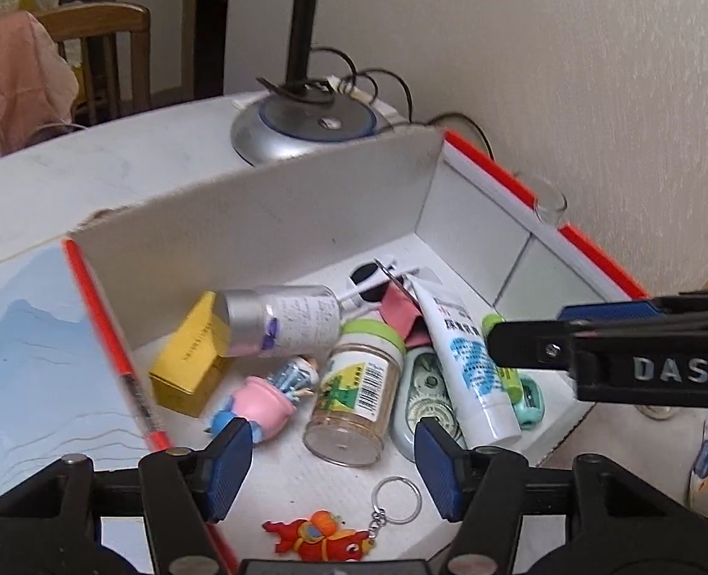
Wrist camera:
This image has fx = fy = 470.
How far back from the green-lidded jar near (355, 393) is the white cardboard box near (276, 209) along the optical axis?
Approximately 4.7 cm
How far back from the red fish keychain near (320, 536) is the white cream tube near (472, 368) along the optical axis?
Approximately 4.5 cm
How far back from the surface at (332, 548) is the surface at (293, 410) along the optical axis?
Approximately 3.9 cm
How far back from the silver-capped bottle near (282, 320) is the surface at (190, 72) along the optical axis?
Approximately 173.4 cm
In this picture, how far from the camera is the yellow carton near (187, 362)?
Approximately 26.3 cm
